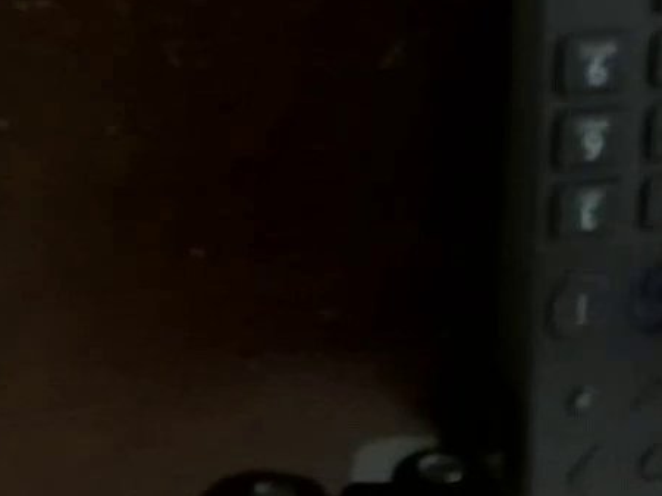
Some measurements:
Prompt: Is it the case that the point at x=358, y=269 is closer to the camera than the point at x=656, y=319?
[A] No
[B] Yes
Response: A

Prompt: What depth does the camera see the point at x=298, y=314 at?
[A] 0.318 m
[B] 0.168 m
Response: B

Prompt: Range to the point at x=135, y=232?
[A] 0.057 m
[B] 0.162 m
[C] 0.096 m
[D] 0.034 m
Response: B

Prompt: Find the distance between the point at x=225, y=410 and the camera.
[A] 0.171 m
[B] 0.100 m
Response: A

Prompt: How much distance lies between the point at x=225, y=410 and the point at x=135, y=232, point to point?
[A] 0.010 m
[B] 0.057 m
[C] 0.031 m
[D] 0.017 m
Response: C

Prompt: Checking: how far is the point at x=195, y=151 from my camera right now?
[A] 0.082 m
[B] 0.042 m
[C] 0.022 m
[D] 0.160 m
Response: D

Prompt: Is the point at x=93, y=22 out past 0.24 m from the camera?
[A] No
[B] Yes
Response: A

